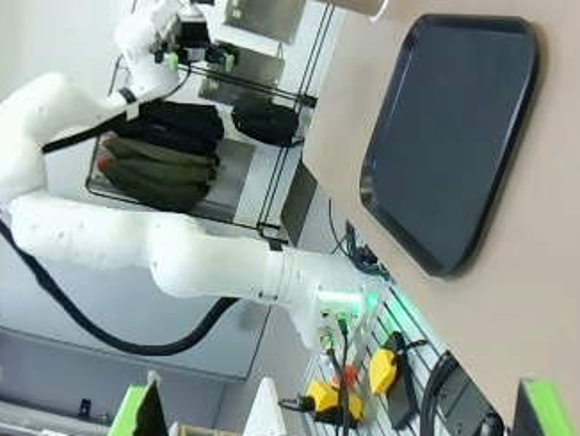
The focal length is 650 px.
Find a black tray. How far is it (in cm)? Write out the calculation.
Pixel: (459, 91)
Edge pixels: (407, 249), (486, 17)
Size in pixels = √((486 − 407)² + (249 − 17)²) = 245 px
True size ≈ 26.3 cm
Depth = focal length × true size ÷ size in pixels = 650 × 26.3 ÷ 245 = 69.8 cm
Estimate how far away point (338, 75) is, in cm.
115.3
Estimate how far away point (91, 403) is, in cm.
485.8
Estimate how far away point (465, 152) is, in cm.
64.0
